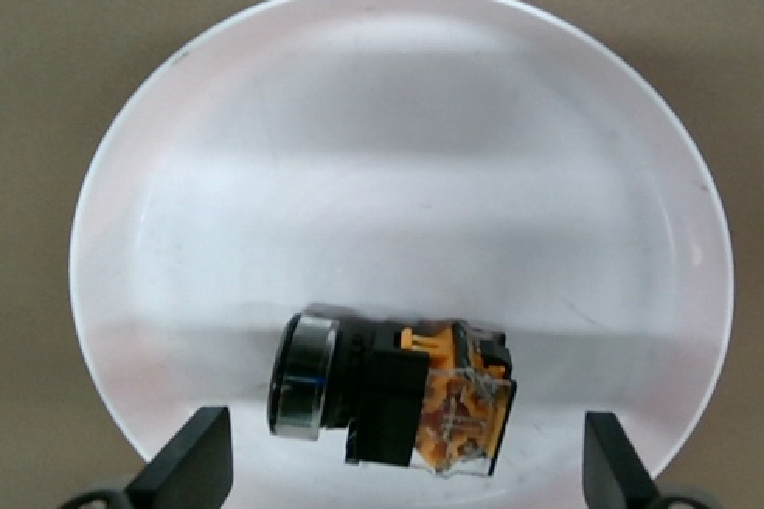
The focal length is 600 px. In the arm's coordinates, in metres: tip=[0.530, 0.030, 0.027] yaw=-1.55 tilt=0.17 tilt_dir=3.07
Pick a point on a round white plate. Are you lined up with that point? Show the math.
Round white plate: at (404, 143)
Spot straight below the gripper: (413, 421)
Gap right in the picture ≈ -0.002 m
Gap up in the picture ≈ 0.073 m
Picture right, in the arm's axes = (cos(yaw), sin(yaw)) = (cos(-1.55), sin(-1.55)) = (0.021, -1.000)
Picture up, in the arm's axes = (-sin(yaw), cos(yaw)) = (1.000, 0.021)
Move = gap right · picture right + gap up · picture up = -0.002 · (0.021, -1.000) + 0.073 · (1.000, 0.021) = (0.073, 0.004) m
Target = tip + move = (0.530, 0.030) + (0.073, 0.004) = (0.603, 0.034) m
Length of the move = √(0.073² + 0.004²) = 0.073 m
Lined up (within 0.02 m)? 0.073 ≥ 0.02, so no
